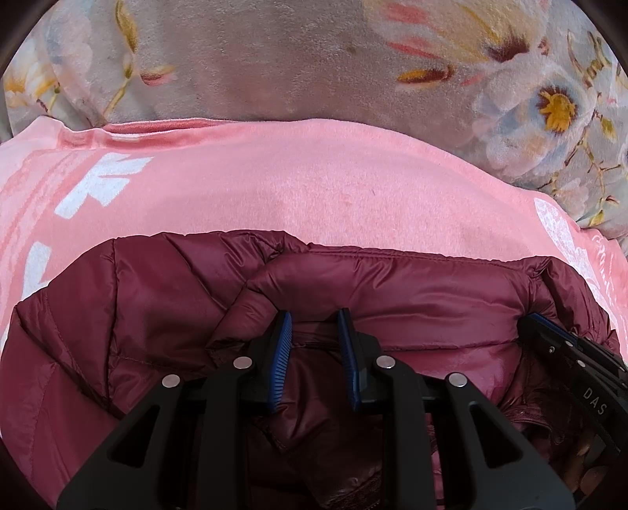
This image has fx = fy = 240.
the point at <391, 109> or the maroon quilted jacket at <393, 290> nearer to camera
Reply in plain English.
The maroon quilted jacket at <393, 290> sits closer.

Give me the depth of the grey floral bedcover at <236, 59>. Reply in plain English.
Close to 5.9 inches.

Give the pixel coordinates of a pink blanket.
<314, 184>

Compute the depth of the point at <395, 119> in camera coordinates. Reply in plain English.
Close to 8.2 inches.

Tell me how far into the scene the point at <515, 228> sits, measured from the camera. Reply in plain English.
Estimated at 6.8 inches.

